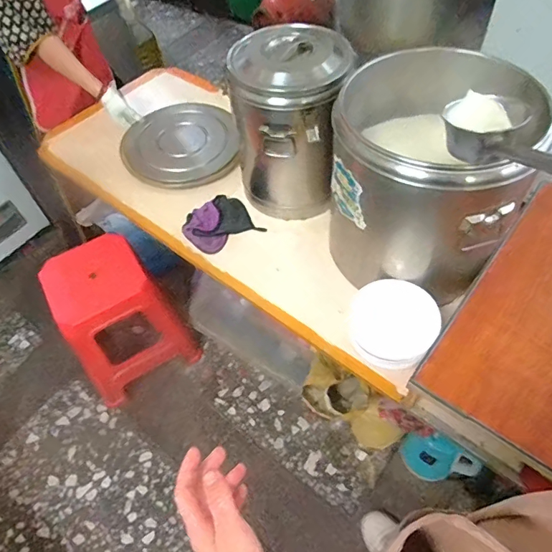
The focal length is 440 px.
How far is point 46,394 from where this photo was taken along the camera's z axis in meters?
1.719

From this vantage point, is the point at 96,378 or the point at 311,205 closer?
the point at 311,205

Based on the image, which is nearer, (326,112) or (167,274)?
(326,112)

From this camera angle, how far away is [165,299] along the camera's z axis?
1445 mm

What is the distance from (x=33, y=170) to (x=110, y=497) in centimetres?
128.7

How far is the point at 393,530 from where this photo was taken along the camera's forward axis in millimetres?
1224

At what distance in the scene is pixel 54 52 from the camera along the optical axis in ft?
4.016

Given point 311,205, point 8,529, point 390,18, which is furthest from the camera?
point 390,18

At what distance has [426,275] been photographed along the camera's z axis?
929mm

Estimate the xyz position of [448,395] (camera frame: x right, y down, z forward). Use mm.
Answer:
(290, 201, 746)

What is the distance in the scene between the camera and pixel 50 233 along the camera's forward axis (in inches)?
78.35

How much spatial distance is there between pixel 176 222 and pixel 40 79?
1.916 feet

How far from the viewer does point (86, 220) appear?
1.594 m

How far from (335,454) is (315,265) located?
698 millimetres

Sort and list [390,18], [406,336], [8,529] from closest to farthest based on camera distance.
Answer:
[406,336] → [8,529] → [390,18]

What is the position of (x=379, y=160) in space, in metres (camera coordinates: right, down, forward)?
(0.172, -0.192, 0.736)

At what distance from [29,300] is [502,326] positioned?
1794mm

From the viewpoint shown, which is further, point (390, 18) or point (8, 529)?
point (390, 18)

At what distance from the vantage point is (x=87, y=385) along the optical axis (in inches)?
64.22

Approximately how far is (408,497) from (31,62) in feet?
5.527

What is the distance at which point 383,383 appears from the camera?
0.909 m

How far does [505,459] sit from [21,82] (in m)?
1.563

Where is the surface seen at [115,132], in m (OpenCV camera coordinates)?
(-0.502, -0.450, 1.391)
